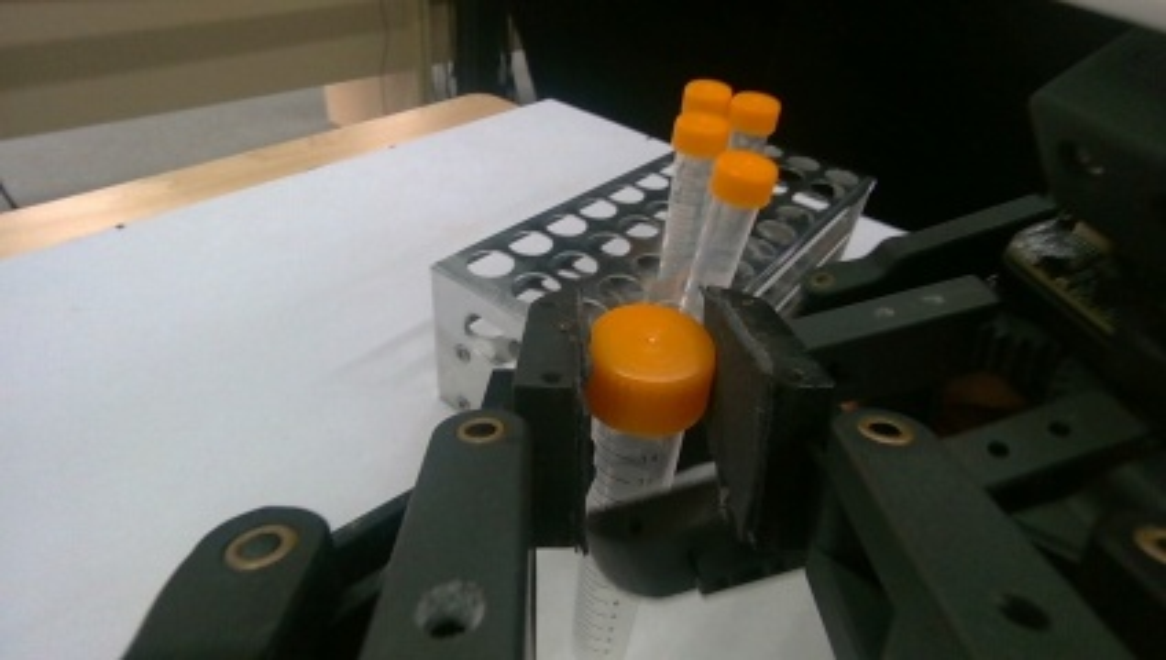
toward the perforated metal rack at (584, 246), the camera-relative depth direction for the orange cap at (653, 353): farther
The perforated metal rack at (584, 246) is the target; the vertical direction the orange cap at (653, 353) needs to travel in the image is up.
